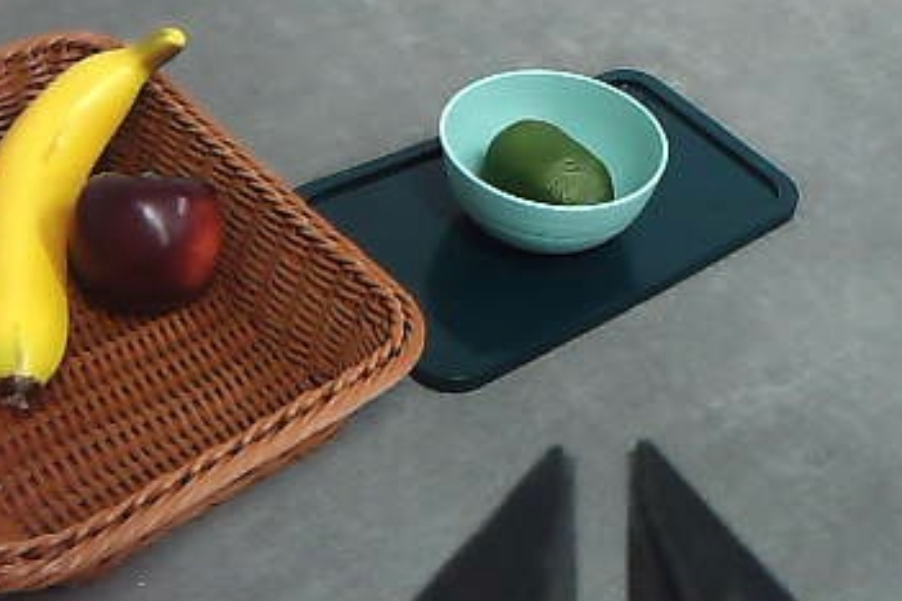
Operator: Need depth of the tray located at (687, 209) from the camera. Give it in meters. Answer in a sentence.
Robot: The tray located at (687, 209) has a depth from the camera of 0.674 m.
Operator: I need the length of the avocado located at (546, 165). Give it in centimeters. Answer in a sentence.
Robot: At full length, the avocado located at (546, 165) measures close to 7.0 cm.
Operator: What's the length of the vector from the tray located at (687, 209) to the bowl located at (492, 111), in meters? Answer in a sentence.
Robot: The distance separating the tray located at (687, 209) and the bowl located at (492, 111) is roughly 0.126 m.
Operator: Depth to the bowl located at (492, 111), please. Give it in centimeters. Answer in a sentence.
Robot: From the lens, the bowl located at (492, 111) is about 64.8 cm away.
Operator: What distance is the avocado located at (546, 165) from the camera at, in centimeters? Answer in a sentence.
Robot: The avocado located at (546, 165) is at a depth of 62.1 cm.
